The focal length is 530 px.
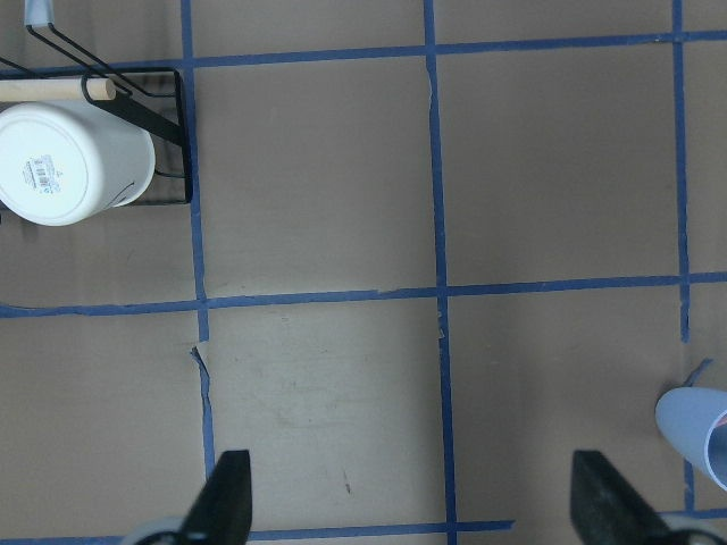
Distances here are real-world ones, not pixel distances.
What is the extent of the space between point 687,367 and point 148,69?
60.7 cm

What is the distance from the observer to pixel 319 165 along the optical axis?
1.698 ft

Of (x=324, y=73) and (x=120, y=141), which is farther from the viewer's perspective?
(x=324, y=73)

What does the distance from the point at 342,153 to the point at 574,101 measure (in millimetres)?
232

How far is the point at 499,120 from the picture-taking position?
51.5cm

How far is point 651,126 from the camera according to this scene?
0.514 meters

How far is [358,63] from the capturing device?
51.4 centimetres

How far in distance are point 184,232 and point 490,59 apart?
345mm

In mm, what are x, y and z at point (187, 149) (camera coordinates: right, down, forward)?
(-177, -120, 517)

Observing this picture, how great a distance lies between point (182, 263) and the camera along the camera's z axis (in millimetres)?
522

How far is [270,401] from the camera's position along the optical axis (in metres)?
0.525

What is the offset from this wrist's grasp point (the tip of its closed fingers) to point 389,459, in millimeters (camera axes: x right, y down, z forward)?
(9, 130, 366)

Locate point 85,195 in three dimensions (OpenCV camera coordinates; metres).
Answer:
(-0.199, -0.053, 0.369)

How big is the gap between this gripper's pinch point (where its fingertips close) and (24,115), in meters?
0.351

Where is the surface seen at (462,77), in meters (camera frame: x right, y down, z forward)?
(0.092, -0.190, 0.513)

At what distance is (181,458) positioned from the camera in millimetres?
528

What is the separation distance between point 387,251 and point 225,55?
250mm

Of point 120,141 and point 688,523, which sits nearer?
point 120,141

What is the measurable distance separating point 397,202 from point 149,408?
0.322 metres

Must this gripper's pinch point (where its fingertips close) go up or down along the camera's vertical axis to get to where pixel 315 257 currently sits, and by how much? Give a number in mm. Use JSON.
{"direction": "up", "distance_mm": 73}

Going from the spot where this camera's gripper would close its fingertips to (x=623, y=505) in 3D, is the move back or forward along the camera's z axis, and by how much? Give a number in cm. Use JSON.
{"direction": "back", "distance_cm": 4.4}

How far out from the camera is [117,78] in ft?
1.676

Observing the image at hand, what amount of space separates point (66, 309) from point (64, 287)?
2.2 cm

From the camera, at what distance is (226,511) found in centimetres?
12.2

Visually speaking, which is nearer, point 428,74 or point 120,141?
point 120,141
